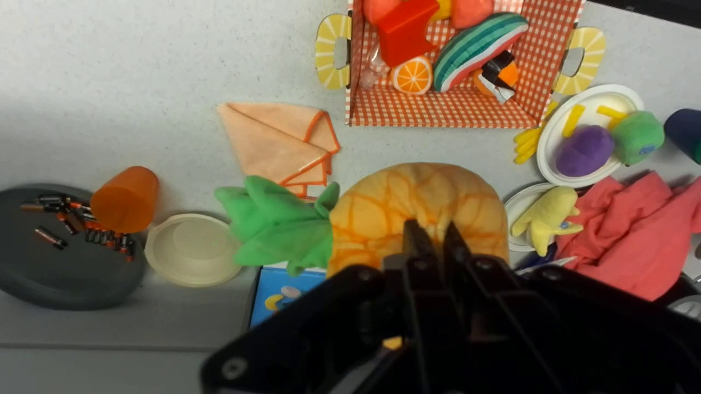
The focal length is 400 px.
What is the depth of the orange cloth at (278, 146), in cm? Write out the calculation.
Physical size ≈ 14.6 cm
Edge pixels: (229, 138), (331, 155)
Size in the image = √((331 - 229)² + (155 - 138)²) = 103 px
Distance = focal length × physical size / size in the image = 400 × 14.6 / 103 = 56.7 cm
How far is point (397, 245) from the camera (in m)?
0.163
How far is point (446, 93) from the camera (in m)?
0.563
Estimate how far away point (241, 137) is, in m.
0.562
